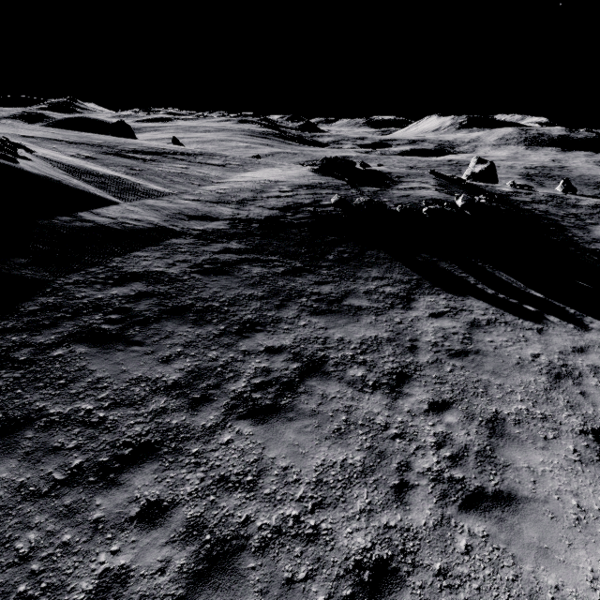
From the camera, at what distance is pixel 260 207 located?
16938 mm

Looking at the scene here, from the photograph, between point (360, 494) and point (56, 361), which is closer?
point (360, 494)

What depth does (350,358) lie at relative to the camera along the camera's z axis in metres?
7.89

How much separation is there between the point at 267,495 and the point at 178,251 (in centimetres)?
918

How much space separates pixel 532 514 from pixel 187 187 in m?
20.2

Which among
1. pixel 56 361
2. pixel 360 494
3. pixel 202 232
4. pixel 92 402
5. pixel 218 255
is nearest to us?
pixel 360 494

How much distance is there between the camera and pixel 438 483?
210 inches

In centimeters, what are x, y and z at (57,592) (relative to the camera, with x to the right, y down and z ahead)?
(-292, 352, 361)

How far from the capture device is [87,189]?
44.4ft

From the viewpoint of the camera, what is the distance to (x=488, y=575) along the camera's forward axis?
4.26 meters

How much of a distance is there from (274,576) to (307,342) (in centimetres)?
494

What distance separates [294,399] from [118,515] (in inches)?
137

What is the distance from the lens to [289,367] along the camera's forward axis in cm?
735

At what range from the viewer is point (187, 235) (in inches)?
507

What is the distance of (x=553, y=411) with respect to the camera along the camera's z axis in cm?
695

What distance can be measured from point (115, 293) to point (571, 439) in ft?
37.9

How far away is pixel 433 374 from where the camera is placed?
25.3 ft

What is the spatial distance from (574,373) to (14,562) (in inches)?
468

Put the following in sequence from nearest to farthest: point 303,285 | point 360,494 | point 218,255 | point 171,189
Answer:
1. point 360,494
2. point 303,285
3. point 218,255
4. point 171,189

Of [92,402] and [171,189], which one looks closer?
[92,402]

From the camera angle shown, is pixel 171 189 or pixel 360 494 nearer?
pixel 360 494

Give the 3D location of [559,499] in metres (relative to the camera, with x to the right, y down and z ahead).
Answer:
(4.53, 3.48, 5.24)

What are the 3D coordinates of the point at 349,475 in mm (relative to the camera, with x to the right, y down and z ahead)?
(866, 3092, 5277)
